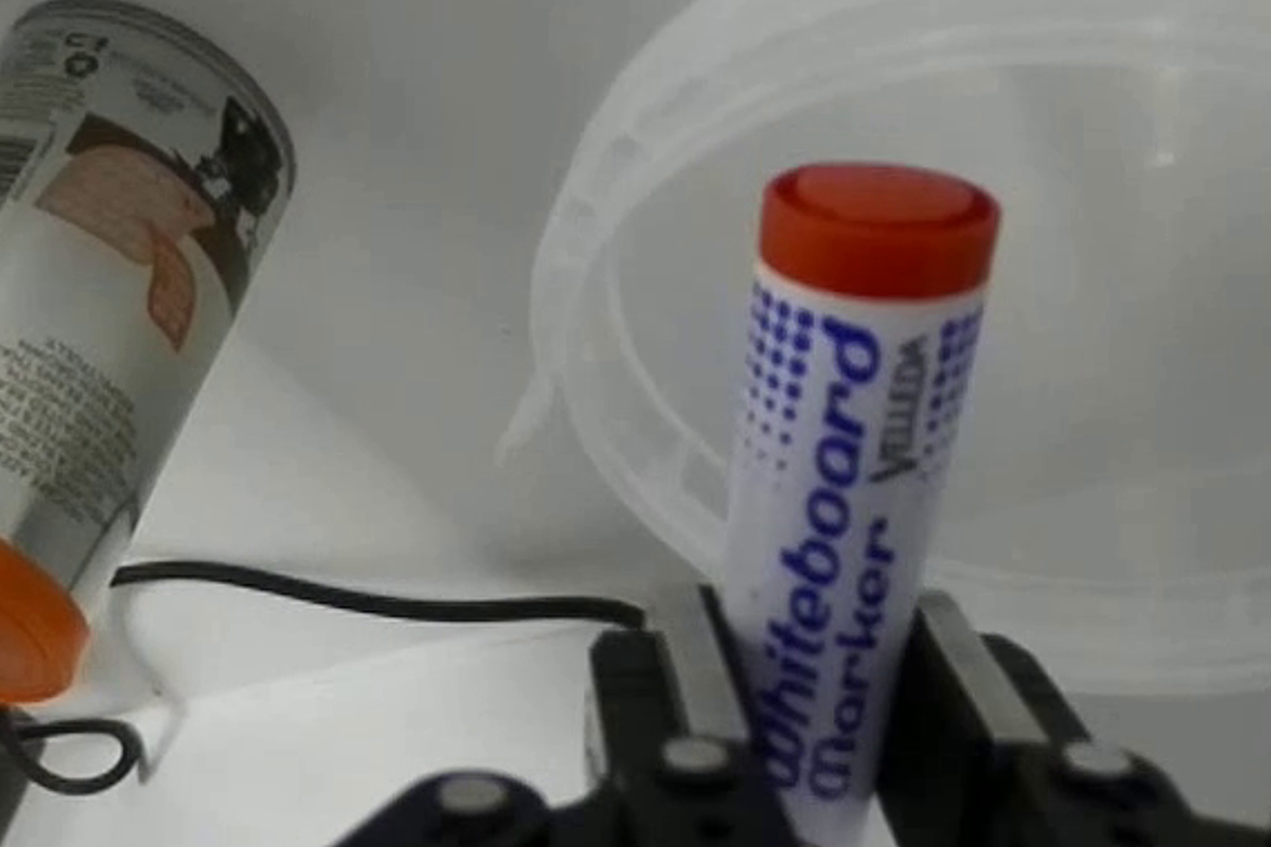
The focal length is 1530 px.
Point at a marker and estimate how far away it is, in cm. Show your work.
Pixel: (879, 232)
Edges: (730, 491), (932, 531)
Apparent size = sqrt((932 - 730)**2 + (531 - 491)**2) = 206 px
Actual size ~ 1.9 cm
Distance = focal length * actual size / apparent size = 1530 * 1.9 / 206 = 14.1 cm
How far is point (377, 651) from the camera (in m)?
0.572
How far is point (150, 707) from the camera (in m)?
0.696
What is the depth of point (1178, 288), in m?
0.304
